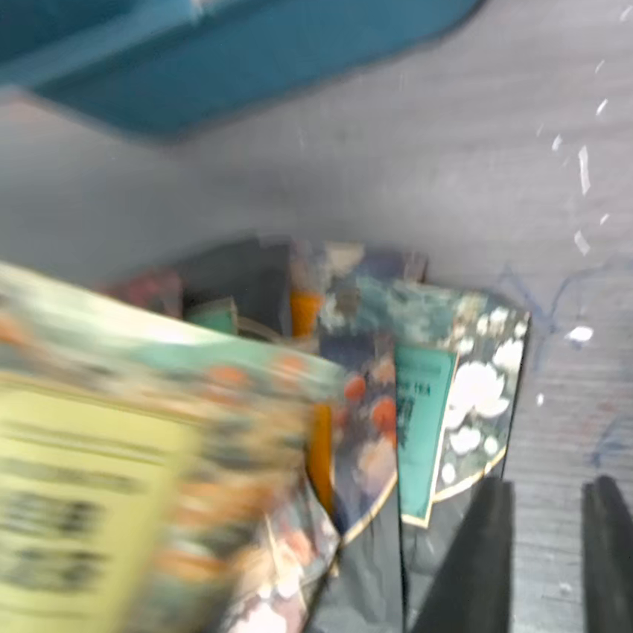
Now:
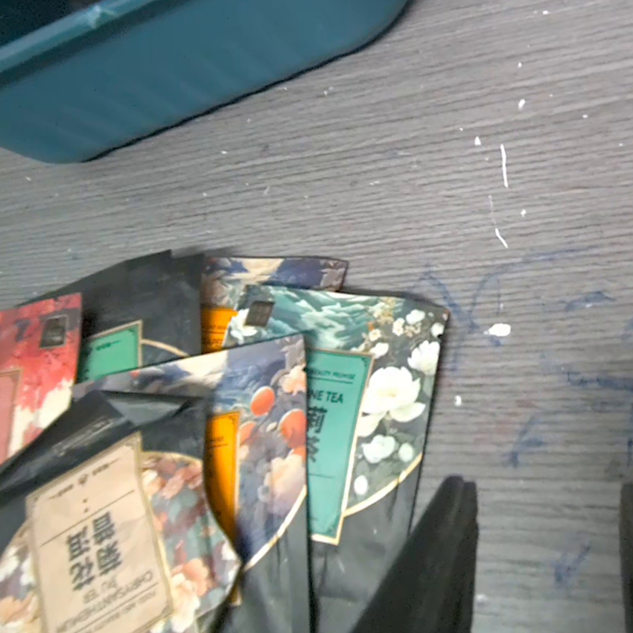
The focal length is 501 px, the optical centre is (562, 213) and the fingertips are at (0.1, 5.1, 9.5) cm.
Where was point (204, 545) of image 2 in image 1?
[306, 519]
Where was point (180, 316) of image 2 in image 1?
[271, 300]
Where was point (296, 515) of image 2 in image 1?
[387, 497]
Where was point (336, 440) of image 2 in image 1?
[425, 430]
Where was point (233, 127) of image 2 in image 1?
[310, 116]
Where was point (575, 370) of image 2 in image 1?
out of view
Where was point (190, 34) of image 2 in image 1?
[279, 29]
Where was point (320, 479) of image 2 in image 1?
[410, 465]
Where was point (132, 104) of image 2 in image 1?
[219, 91]
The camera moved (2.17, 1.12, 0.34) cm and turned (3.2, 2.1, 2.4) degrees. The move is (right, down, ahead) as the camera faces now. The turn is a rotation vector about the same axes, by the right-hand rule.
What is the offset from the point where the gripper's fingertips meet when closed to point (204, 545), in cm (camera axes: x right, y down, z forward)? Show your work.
In image 1: (306, 519)
Lens distortion: small
With the camera's turn undone = (306, 519) rotated by (-3.2, -2.1, -2.4) degrees = (287, 577)
Parallax in x = 287 - 204 = 83 px
Pixels from centre = 287 - 562 = -275 px
Depth = (focal length · move right - pixels from centre · move ahead) / parallax = (501 · 2.17 - (-275) · 0.34) / 83 = (1087.17 - (-93.5)) / 83 = 1180.67 / 83 = 14.2 cm
Right of the camera ≈ -10.2 cm
Down from the camera ≈ 8.8 cm
From the fingertips = (right, down, depth) - fingertips = (-10.2, 8.8, 14.2) - (0.1, 5.1, 9.5) = (-10.3, 3.7, 4.7) cm
Between the fingers? no
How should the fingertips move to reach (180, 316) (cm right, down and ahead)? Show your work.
In image 1: (271, 300)
Lens distortion: small
With the camera's turn undone = (271, 300) rotated by (-3.2, -2.1, -2.4) degrees = (247, 344)
Parallax in x = 247 - 180 = 67 px
Pixels from centre = 247 - 562 = -315 px
Depth = (focal length · move right - pixels from centre · move ahead) / parallax = (501 · 2.17 - (-315) · 0.34) / 67 = (1087.17 - (-107.1)) / 67 = 1194.27 / 67 = 17.8 cm
Right of the camera ≈ -13.6 cm
Down from the camera ≈ 3.4 cm
From the fingertips = (right, down, depth) - fingertips = (-13.6, 3.4, 17.8) - (0.1, 5.1, 9.5) = (-13.7, -1.7, 8.3) cm
Between the fingers? no
